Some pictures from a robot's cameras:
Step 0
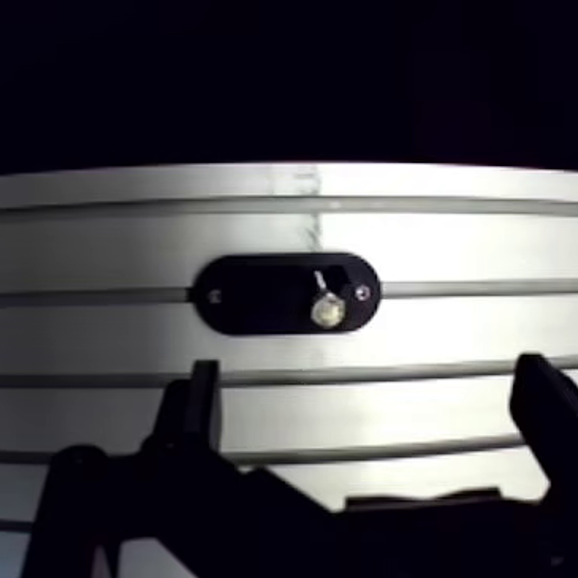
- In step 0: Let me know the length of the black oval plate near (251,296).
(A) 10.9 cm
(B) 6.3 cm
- A
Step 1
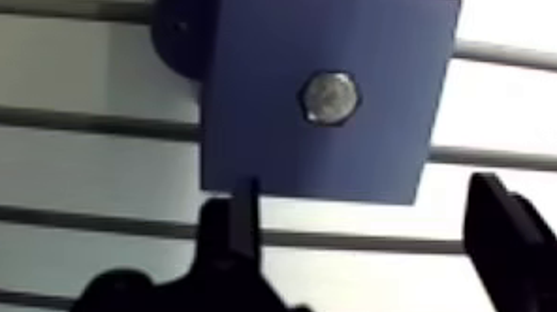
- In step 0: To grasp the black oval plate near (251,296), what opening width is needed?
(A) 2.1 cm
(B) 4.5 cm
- B
